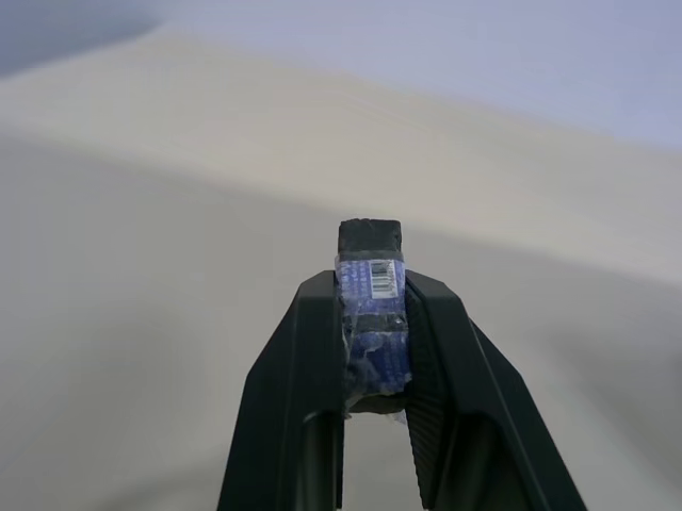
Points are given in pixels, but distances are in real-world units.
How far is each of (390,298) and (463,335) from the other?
0.055ft

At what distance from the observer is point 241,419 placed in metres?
0.06

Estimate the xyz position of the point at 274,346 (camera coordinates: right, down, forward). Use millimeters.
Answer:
(-11, 14, 66)

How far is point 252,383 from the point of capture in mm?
64

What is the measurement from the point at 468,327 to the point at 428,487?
27 millimetres

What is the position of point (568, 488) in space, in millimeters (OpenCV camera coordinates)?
(30, 31, 54)

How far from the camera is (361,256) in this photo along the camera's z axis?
88 millimetres

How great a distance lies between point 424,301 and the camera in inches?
2.96

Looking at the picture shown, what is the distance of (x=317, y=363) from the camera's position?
0.06 m

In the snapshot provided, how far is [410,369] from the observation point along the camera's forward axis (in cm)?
7.3

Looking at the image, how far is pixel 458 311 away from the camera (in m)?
0.07

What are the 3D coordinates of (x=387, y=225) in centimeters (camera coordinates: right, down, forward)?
(1.1, -0.7, 9.5)

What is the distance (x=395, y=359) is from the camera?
0.243ft

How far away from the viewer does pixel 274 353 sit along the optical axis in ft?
0.21
